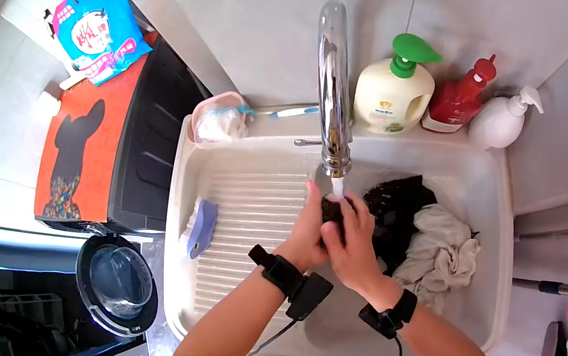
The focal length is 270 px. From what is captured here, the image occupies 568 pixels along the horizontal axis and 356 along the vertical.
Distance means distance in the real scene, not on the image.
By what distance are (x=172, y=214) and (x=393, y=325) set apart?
1.700 feet

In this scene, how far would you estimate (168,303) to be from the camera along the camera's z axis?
0.54m

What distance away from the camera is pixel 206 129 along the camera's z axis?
0.56 metres

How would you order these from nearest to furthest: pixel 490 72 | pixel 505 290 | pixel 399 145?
pixel 490 72
pixel 505 290
pixel 399 145

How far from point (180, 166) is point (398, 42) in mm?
533

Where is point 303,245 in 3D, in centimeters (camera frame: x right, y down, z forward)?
(2.5, 9.2, 35.6)

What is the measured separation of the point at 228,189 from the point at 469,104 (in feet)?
1.81

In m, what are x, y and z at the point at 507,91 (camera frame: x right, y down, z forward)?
(0.379, -0.169, 0.326)

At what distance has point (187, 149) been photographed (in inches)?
24.58

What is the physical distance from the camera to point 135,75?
0.65m

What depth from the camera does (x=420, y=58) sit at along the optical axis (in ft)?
0.89

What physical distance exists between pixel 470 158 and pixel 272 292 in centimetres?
51.8

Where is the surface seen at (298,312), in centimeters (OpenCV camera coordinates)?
(1.5, 17.8, 32.2)

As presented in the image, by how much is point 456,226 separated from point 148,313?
120.9cm

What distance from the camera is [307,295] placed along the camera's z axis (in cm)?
32.7

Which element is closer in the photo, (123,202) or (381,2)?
(381,2)

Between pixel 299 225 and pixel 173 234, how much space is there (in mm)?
354

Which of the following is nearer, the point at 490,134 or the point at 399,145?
the point at 490,134

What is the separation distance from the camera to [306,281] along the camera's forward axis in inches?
13.13

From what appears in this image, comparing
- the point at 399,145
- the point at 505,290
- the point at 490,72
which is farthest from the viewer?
the point at 399,145

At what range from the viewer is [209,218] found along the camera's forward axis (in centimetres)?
59.0

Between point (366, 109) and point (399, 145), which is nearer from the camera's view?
point (366, 109)

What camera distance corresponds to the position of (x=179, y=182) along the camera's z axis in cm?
61.1
